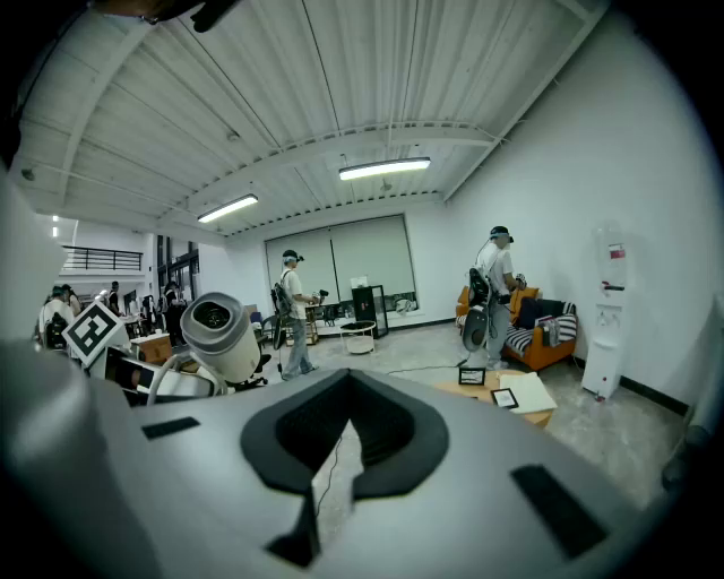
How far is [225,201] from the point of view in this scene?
2.300m

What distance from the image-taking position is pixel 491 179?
1839 millimetres

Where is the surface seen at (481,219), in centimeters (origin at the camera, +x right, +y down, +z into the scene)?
(212.4, -113.0, 234.6)

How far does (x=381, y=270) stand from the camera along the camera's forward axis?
3.667 m

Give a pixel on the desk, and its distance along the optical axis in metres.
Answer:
[481, 391], 0.692 metres

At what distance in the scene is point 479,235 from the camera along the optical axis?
8.220 ft

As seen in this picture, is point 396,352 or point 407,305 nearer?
point 396,352

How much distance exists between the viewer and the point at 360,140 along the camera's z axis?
1.601 meters

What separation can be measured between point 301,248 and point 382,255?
6.191ft

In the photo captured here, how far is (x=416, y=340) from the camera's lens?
9.110ft

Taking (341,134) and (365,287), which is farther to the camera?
(365,287)

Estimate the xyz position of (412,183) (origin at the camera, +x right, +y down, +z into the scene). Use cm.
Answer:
(112.5, -199.8, 288.8)

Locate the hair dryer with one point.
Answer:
[220, 330]

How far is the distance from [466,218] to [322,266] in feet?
10.288

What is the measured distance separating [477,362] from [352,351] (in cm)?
176.1

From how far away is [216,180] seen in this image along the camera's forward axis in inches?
70.68

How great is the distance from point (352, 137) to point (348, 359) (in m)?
2.965

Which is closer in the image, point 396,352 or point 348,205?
point 396,352

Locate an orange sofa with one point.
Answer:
[536, 343]

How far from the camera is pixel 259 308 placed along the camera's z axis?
3.792 m
